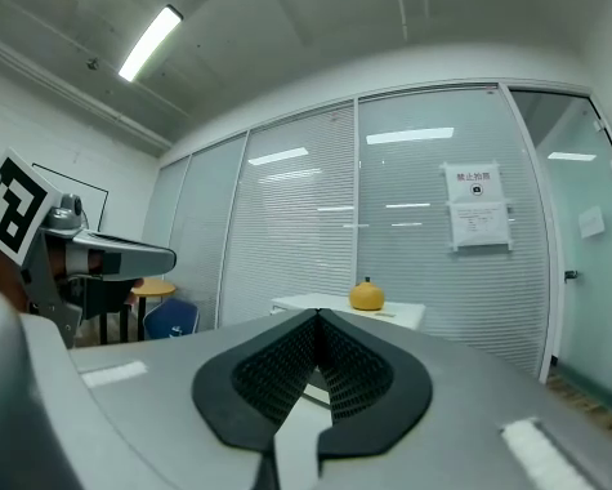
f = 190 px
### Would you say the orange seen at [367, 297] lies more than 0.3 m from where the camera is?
yes

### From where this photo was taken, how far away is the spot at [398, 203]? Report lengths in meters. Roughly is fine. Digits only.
0.98

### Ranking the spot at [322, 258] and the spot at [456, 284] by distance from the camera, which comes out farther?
spot at [322, 258]

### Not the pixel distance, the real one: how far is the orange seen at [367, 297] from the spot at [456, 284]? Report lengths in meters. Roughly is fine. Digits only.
0.67

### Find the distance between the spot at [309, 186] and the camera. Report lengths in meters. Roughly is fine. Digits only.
1.27

